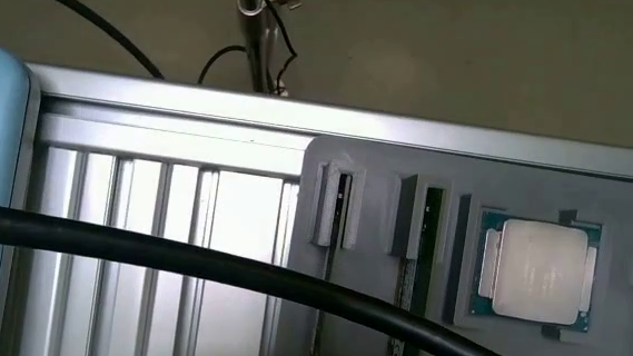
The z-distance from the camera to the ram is 19 centimeters.
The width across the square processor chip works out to 5 centimeters.
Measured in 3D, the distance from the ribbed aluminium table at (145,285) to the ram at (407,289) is 12 centimeters.
